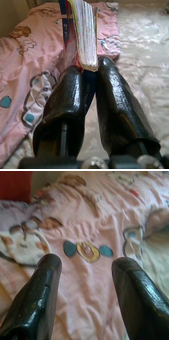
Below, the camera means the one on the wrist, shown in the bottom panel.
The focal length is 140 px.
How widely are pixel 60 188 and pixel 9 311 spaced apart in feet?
2.50

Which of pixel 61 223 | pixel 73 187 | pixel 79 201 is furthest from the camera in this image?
pixel 73 187

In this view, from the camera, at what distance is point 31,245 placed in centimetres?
33.3

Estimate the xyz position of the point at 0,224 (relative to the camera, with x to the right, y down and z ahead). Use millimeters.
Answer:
(-263, -96, 428)

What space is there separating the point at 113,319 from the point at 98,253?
18.6 cm

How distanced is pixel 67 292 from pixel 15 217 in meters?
0.35

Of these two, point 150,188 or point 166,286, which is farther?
point 150,188

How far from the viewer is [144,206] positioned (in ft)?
1.74

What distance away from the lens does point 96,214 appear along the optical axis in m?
0.58

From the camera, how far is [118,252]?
43.5cm

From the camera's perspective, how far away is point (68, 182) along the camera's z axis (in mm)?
779

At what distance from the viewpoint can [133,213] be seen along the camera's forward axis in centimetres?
51.3

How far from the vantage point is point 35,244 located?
33.9 centimetres

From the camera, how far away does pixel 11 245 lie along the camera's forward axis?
31.4 centimetres

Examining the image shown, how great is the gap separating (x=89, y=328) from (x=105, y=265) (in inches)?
6.83

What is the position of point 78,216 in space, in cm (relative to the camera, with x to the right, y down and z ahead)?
(-2.5, -15.4, 55.9)

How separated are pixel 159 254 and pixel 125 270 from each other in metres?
0.49

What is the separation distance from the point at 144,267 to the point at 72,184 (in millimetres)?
578

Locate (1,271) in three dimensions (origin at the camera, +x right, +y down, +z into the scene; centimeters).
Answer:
(-17.3, 3.4, 28.8)

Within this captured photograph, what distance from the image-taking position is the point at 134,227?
0.49 m

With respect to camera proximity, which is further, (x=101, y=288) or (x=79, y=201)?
(x=79, y=201)

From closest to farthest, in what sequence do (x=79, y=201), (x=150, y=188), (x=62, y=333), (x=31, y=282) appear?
(x=31, y=282)
(x=62, y=333)
(x=79, y=201)
(x=150, y=188)

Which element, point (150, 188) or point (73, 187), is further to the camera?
point (150, 188)
